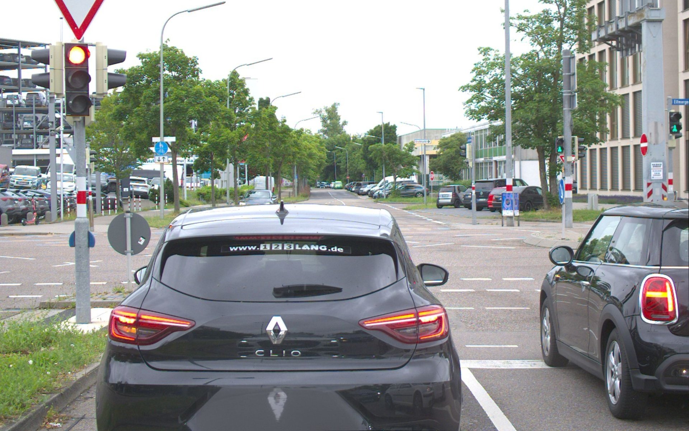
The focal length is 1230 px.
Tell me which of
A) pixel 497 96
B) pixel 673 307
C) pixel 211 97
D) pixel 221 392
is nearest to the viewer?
pixel 221 392

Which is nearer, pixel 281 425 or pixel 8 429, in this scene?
pixel 281 425

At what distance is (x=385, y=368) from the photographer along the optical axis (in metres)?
5.32

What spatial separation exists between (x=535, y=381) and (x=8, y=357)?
4.13 metres

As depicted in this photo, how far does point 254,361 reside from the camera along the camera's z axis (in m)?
5.33

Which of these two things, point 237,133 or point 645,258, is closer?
point 645,258

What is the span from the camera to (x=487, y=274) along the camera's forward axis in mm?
21553

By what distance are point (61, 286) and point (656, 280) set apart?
1365 cm

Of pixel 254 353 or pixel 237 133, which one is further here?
pixel 237 133

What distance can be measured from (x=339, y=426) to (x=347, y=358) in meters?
0.29

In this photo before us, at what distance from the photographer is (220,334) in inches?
211

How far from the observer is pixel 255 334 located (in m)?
5.33

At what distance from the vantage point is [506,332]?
535 inches

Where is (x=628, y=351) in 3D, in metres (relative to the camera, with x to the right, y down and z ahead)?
(1.84, 0.89, 7.88)

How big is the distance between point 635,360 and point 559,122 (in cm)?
5080

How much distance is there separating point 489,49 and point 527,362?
4901 cm

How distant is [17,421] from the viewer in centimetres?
744

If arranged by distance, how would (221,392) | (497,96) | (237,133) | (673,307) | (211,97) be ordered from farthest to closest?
(237,133) → (497,96) → (211,97) → (673,307) → (221,392)

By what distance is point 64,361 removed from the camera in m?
9.57

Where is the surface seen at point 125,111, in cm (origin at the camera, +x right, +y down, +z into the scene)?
(-991, -454, 5619)

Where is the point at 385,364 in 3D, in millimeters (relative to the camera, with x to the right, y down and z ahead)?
(186, 657, 5316)

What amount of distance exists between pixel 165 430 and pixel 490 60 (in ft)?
174

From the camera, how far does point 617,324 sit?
7809 millimetres
